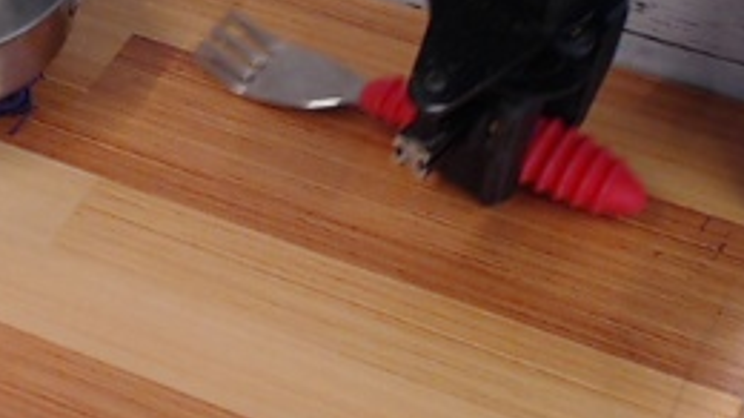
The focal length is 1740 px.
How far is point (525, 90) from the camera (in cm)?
43.6
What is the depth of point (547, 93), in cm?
48.5
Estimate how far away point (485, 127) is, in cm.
44.0
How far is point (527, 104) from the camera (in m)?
0.44
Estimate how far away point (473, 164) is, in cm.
46.8
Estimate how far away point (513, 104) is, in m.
0.43
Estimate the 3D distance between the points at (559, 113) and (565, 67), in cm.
1.8
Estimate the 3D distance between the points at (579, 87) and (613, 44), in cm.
1.6
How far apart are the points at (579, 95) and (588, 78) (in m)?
0.008
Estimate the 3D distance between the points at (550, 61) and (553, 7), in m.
0.06
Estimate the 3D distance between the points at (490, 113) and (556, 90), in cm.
5.5
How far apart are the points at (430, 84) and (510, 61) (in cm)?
2.2
